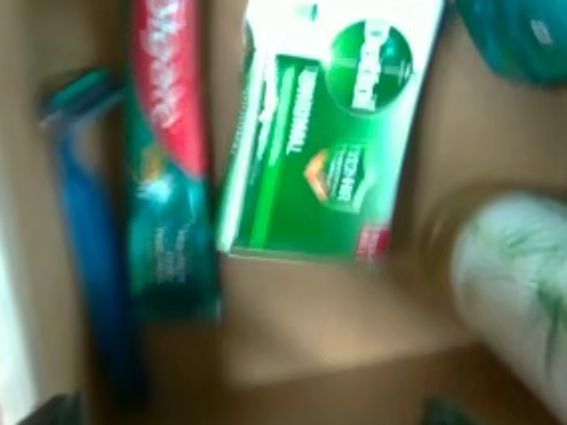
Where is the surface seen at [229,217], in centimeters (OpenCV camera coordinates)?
(-1.7, 0.1, 20.0)

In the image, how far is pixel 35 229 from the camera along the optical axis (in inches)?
5.61

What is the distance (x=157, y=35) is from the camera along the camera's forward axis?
186 mm

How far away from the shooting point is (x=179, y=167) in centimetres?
20.0

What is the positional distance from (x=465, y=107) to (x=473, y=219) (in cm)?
4.3

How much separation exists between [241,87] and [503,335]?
112mm

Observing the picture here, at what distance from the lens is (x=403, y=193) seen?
23.8 centimetres

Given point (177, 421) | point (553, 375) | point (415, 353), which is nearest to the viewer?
point (553, 375)

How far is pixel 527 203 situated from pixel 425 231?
0.144 feet

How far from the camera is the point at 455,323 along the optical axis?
0.846ft

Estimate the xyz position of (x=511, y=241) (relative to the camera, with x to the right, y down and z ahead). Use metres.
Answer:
(0.068, 0.009, 0.197)

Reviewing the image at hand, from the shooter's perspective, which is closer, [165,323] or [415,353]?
[165,323]

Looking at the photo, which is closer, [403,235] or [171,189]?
[171,189]

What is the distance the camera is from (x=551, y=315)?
0.171m

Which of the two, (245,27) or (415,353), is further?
(415,353)

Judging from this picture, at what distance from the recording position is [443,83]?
0.230 metres

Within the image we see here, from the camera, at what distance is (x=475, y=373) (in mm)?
242

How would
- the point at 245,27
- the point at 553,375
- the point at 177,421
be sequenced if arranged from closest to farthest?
the point at 553,375 → the point at 245,27 → the point at 177,421

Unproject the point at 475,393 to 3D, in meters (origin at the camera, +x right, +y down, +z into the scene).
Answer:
(0.066, 0.063, 0.230)

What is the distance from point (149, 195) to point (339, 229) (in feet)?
0.199

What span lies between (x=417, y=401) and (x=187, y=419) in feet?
0.268

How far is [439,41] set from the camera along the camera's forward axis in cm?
22.5

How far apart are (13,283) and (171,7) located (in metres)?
0.098
